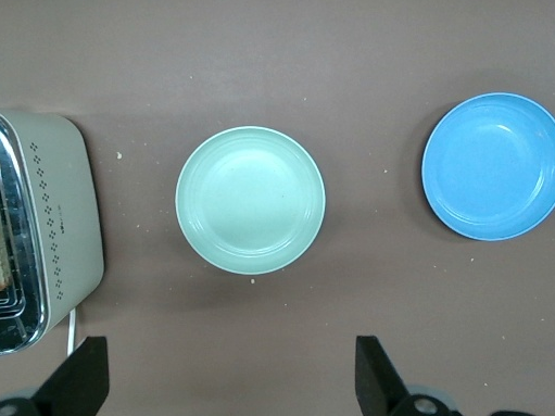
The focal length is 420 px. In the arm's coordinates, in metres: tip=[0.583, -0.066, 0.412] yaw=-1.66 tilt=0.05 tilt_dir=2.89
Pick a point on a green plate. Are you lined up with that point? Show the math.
Green plate: at (250, 202)
Where the gripper would land: (254, 190)
Gap right in the image ≈ -0.007 m
Gap up in the image ≈ -0.017 m
Image right, in the arm's axes = (cos(yaw), sin(yaw)) = (cos(-1.66), sin(-1.66)) = (-0.089, -0.996)
Image up, in the arm's axes = (-sin(yaw), cos(yaw)) = (0.996, -0.089)
Move = gap right · image right + gap up · image up = -0.007 · (-0.089, -0.996) + (-0.017) · (0.996, -0.089) = (-0.016, 0.008) m
Goal = tip + move = (0.583, -0.066) + (-0.016, 0.008) = (0.567, -0.058) m
Length of the move = √((-0.016)² + 0.008²) = 0.018 m
Lined up (within 0.02 m)? 0.018 < 0.02, so yes
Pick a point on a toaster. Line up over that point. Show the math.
Toaster: at (30, 154)
Where the gripper would land: (254, 190)
Gap right in the image ≈ -0.221 m
Gap up in the image ≈ 0.063 m
Image right, in the arm's axes = (cos(yaw), sin(yaw)) = (cos(-1.66), sin(-1.66)) = (-0.089, -0.996)
Image up, in the arm's axes = (-sin(yaw), cos(yaw)) = (0.996, -0.089)
Move = gap right · image right + gap up · image up = -0.221 · (-0.089, -0.996) + 0.063 · (0.996, -0.089) = (0.082, 0.215) m
Goal = tip + move = (0.583, -0.066) + (0.082, 0.215) = (0.665, 0.149) m
Length of the move = √(0.082² + 0.215²) = 0.230 m
Lined up before the move (within 0.02 m)? 0.230 ≥ 0.02, so no
